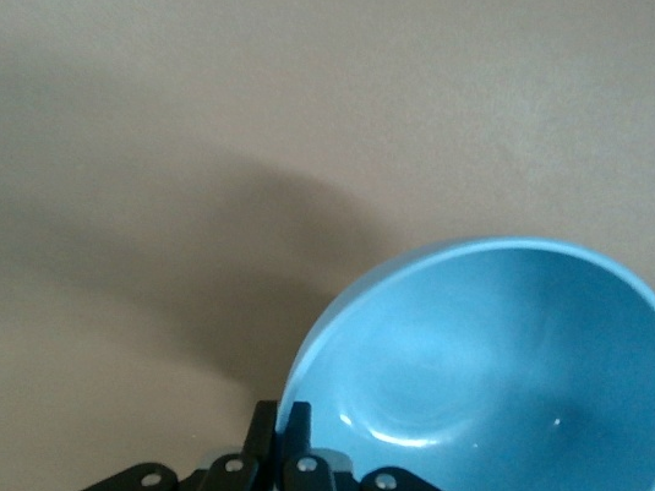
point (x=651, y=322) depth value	14.9 cm.
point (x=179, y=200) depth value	27.0 cm.
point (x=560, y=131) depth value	27.6 cm.
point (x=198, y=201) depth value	27.1 cm.
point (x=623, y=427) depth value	16.4 cm.
